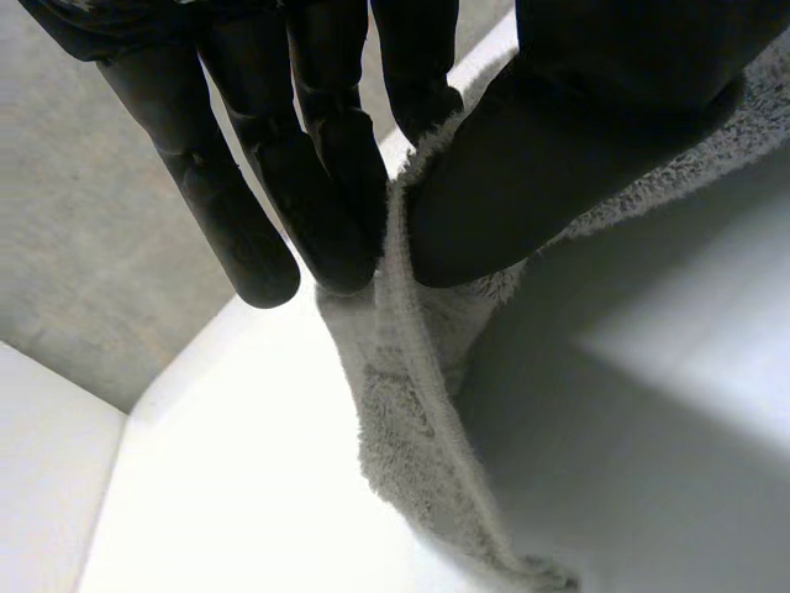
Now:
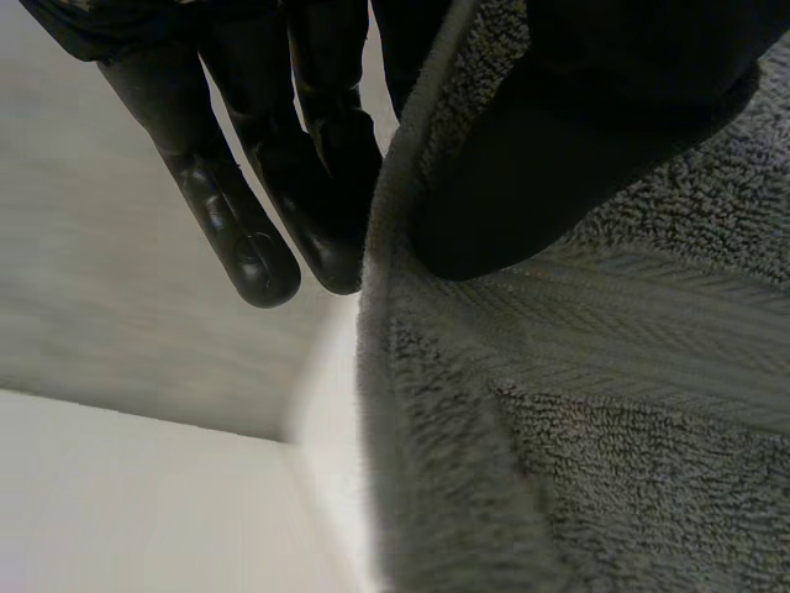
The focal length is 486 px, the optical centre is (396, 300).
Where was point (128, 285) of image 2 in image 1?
out of view
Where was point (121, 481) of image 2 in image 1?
out of view
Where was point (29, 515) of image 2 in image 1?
out of view
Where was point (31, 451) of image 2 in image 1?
out of view
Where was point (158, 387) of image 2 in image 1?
out of view
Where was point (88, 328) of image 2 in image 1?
out of view
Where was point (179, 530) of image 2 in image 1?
out of view
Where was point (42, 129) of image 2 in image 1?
out of view
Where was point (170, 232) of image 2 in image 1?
[64, 142]
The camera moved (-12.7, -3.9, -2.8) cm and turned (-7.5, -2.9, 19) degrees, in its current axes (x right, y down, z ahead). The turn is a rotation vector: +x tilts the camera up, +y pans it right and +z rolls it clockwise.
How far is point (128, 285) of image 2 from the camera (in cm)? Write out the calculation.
Same point in image 1: out of view, so can't triangulate
Depth ~ 55.1 cm
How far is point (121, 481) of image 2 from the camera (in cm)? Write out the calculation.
Same point in image 1: out of view, so can't triangulate
Depth ~ 47.8 cm
